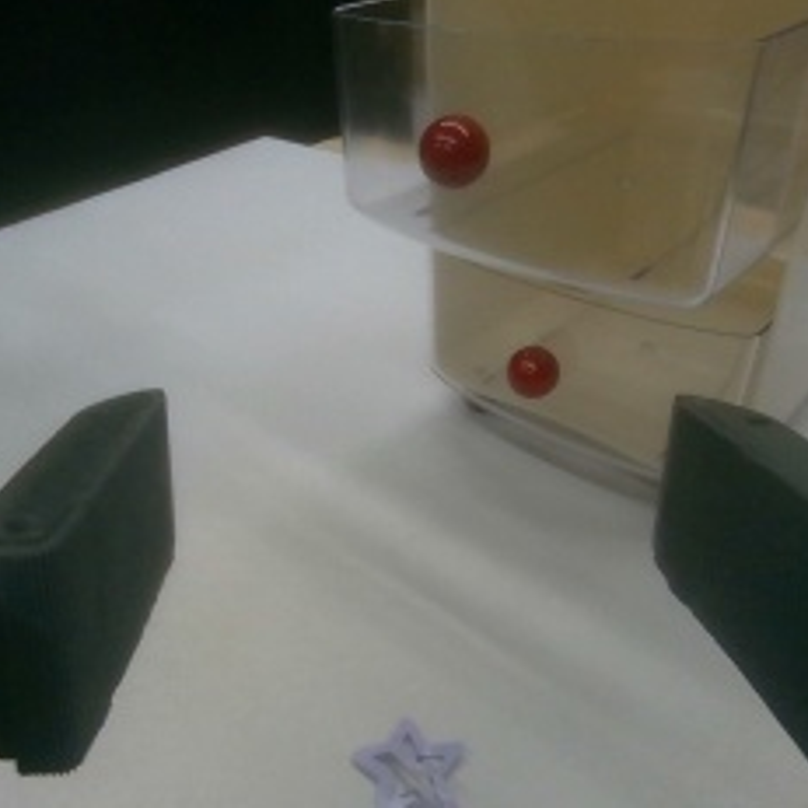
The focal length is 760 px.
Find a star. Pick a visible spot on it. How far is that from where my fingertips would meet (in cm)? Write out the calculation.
Where the fingertips would meet: pixel (405, 432), depth: about 11.2 cm
Star: pixel (410, 764), depth: about 20.4 cm
Forward = object depth - fingertip depth = 20.4 - 11.2 = 9.2 cm
Right of the fingertips: about 0.9 cm
Down from the fingertips: about 9.5 cm
Straight-line distance = sqrt(forward^2 + right^2 + down^2) = sqrt(9.2^2 + 0.9^2 + 9.5^2) = 13.3 cm
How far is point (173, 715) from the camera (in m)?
0.221
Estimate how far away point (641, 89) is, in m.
0.158
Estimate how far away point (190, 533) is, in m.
0.282
